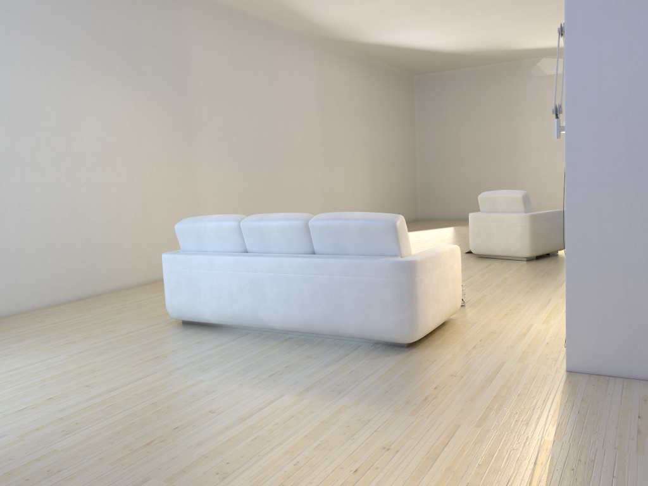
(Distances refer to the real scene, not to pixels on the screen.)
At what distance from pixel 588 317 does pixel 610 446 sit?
885 millimetres

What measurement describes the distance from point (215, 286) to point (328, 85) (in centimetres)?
688

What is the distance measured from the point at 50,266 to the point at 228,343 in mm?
2623

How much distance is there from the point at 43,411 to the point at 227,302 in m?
1.52

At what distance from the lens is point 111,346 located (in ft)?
12.8

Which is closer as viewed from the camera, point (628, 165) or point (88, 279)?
point (628, 165)

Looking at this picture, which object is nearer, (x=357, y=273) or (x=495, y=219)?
(x=357, y=273)

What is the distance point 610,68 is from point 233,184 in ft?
19.0

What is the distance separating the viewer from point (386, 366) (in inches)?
126

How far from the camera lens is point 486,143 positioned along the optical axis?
43.3 feet

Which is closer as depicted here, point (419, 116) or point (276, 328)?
point (276, 328)

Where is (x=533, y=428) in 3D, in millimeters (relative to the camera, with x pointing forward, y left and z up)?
(2327, -867, -770)

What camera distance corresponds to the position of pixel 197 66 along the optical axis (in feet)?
23.6

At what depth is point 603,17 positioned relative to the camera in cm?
270

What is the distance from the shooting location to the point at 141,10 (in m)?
6.39

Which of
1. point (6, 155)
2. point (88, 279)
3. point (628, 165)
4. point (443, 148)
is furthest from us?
point (443, 148)

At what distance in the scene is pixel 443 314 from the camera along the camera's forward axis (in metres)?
3.78

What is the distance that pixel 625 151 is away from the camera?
107 inches

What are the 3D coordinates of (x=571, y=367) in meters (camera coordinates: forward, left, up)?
(2.96, -1.31, -0.66)

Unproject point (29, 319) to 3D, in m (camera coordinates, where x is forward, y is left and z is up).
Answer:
(4.89, 2.56, -0.67)

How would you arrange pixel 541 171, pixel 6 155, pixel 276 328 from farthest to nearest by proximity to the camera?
pixel 541 171, pixel 6 155, pixel 276 328

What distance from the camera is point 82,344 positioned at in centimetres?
399

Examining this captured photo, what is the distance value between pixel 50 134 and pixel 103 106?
2.39 feet
